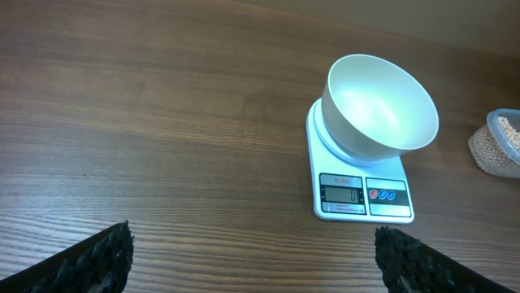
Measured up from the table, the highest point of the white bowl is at 0.10 meters.
